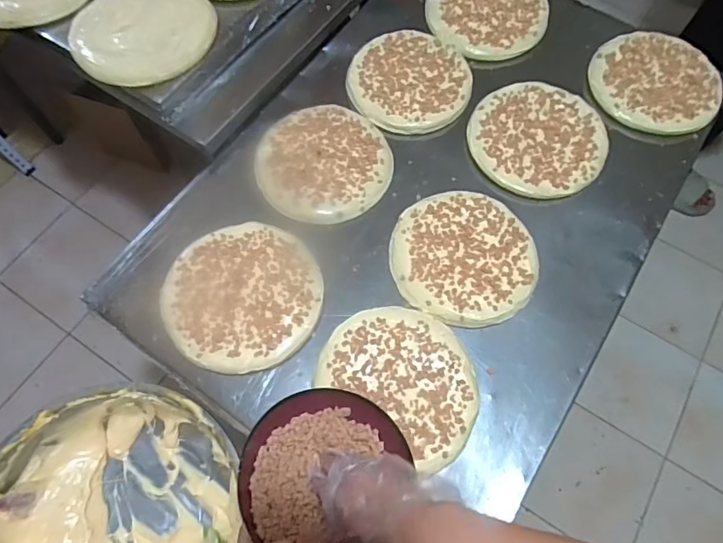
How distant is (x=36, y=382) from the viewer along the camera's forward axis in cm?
128.8

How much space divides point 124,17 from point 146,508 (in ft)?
2.445

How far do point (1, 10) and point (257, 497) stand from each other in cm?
75.1

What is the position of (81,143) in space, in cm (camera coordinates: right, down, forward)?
(-90.5, -41.4, 154.3)

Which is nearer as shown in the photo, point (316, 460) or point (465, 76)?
point (316, 460)

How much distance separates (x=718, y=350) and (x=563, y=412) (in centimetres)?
108.3

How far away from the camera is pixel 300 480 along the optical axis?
47.1 centimetres

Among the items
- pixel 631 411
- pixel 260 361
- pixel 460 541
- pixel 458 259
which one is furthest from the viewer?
pixel 631 411

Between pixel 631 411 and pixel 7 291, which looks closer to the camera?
pixel 631 411

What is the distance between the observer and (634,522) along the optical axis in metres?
1.152

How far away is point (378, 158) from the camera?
2.294 feet

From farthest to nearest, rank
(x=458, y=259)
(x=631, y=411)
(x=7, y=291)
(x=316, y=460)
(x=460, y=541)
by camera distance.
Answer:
(x=7, y=291), (x=631, y=411), (x=458, y=259), (x=316, y=460), (x=460, y=541)

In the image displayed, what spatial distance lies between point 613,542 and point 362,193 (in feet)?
3.498

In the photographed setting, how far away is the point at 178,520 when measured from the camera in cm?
74.7

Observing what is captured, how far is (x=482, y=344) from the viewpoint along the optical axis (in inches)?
24.79

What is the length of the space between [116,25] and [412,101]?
442 millimetres

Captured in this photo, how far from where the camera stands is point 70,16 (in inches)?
27.87

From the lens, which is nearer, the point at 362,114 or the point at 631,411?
the point at 362,114

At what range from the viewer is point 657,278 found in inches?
55.93

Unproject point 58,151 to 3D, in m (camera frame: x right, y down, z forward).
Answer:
(-0.978, -0.386, 1.540)

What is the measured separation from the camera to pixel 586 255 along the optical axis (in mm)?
664

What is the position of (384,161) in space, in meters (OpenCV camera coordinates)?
(0.034, -0.161, 0.701)

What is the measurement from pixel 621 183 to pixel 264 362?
0.565m
